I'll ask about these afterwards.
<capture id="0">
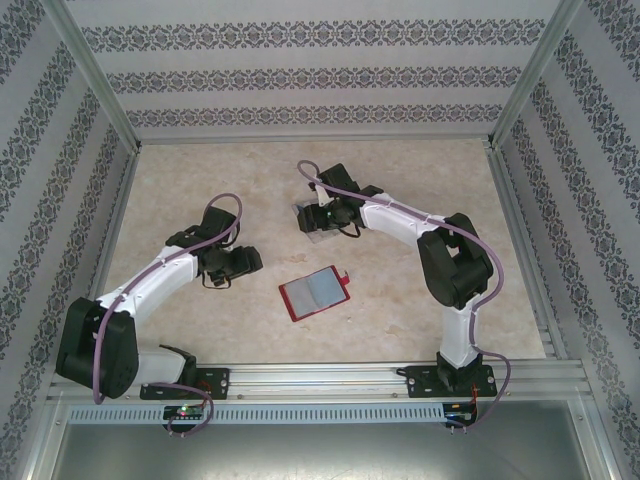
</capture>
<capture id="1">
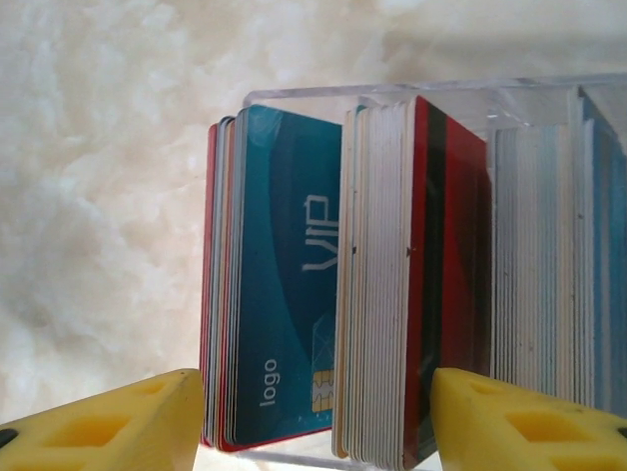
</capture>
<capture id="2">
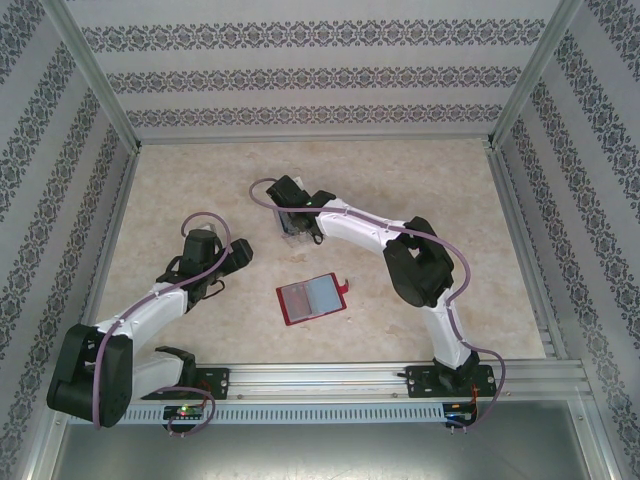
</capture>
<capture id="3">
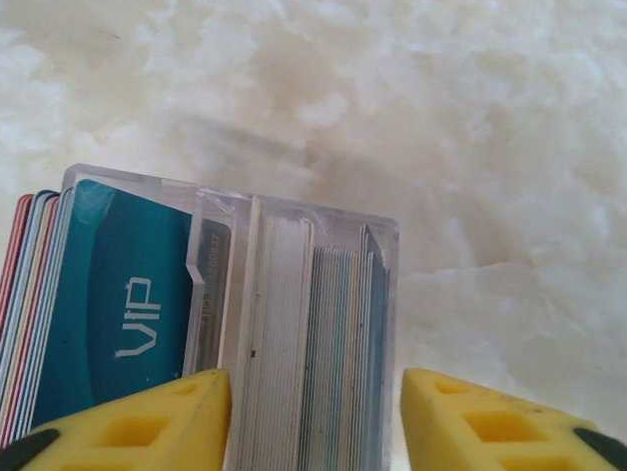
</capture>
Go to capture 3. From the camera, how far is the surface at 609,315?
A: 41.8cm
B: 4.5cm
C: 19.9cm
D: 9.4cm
C
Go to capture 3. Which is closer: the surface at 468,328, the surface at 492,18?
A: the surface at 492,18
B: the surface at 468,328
B
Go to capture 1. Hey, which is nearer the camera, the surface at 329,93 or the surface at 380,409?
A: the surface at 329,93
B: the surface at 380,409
B
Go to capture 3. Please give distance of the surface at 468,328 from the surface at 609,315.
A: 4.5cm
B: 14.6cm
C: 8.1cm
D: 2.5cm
C
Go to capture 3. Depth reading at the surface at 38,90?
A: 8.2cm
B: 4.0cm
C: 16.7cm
C
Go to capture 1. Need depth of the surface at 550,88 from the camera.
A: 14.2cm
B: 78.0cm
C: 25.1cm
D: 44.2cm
A
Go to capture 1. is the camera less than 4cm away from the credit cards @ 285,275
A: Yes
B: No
B
